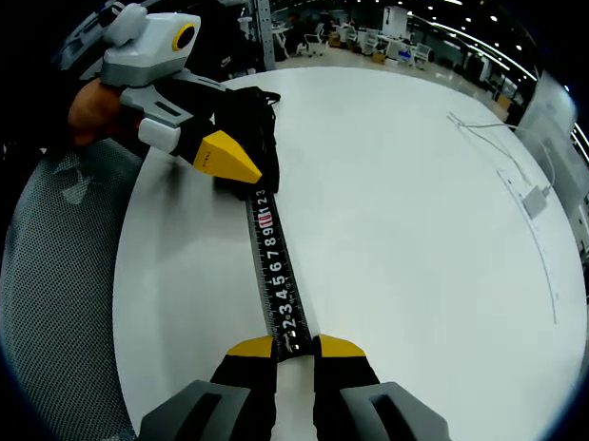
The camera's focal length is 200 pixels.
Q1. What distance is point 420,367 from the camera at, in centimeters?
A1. 9.5

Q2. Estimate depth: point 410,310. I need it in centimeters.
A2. 11.9

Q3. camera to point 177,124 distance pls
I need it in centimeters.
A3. 11.1

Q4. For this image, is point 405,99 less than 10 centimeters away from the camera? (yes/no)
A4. No.

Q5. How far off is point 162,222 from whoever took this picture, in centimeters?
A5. 17.2

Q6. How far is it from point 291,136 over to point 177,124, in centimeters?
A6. 13.4

